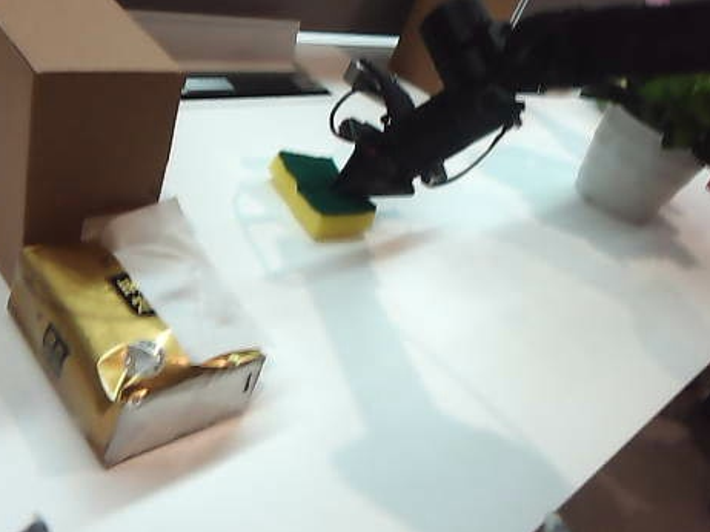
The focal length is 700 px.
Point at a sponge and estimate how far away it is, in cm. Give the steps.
Position in the image: (321, 199)
Edge pixels: (279, 152), (358, 238)
Apparent size = √((358 − 279)² + (238 − 152)²) = 117 px
Real size ≈ 11.8 cm
Distance = focal length × real size / apparent size = 700 × 11.8 / 117 = 70.6 cm
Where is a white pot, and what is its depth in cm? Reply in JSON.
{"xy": [635, 160], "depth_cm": 91.4}
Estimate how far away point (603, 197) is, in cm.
96.8
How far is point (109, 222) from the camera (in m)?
0.460
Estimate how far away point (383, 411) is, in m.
0.516
